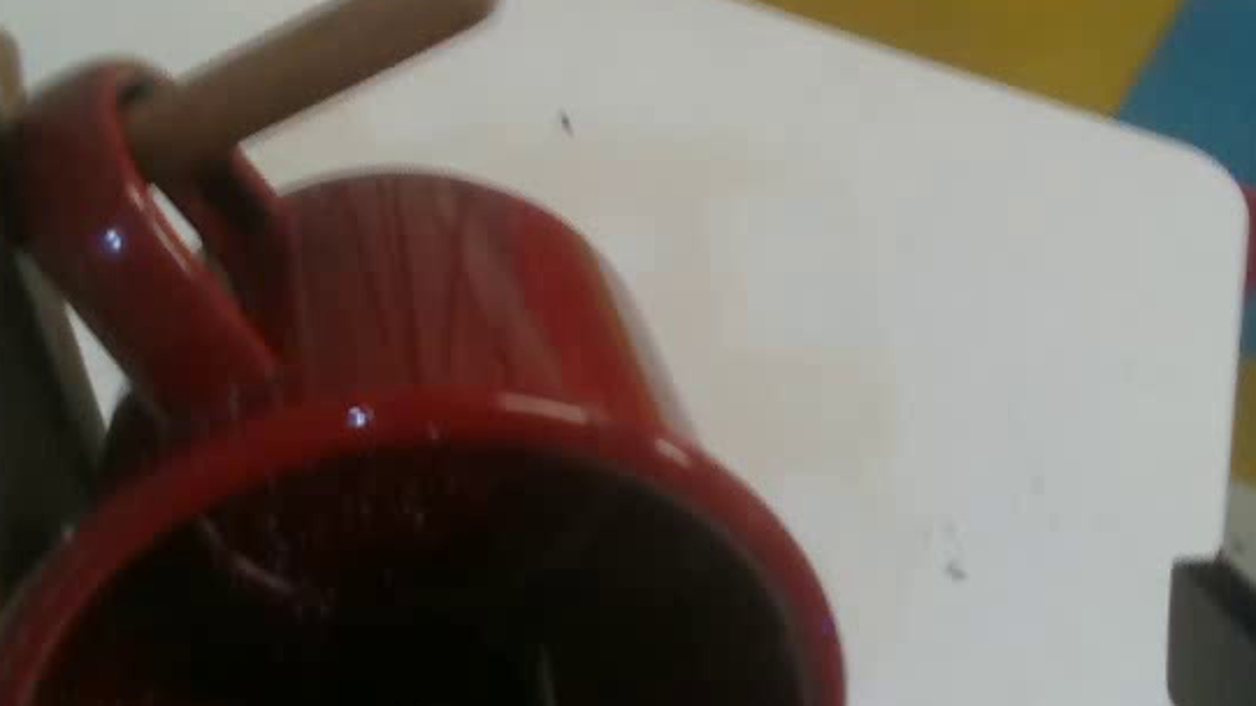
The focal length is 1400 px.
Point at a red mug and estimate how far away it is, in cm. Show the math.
Pixel: (409, 416)
Opposite edges: (101, 501), (804, 557)
Apparent size = √((804 − 101)² + (557 − 501)²) = 705 px
Actual size ≈ 7.9 cm
Distance from the camera = focal length × actual size / apparent size = 1400 × 7.9 / 705 = 15.7 cm
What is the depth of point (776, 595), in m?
0.17
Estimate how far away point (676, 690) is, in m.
0.21
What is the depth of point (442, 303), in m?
0.17
